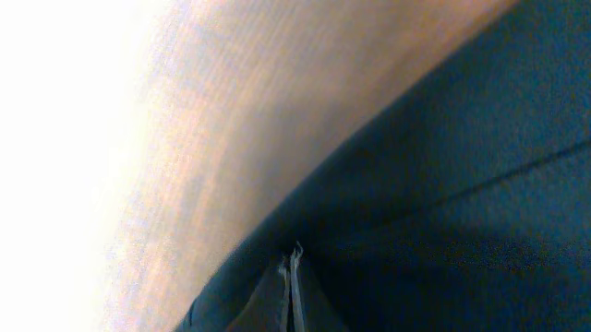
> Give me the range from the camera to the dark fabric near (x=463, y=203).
0.084 m.
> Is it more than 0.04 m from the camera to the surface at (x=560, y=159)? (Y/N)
Y.
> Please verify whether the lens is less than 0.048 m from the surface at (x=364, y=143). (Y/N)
N.
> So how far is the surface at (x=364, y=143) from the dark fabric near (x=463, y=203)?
0.032 m.
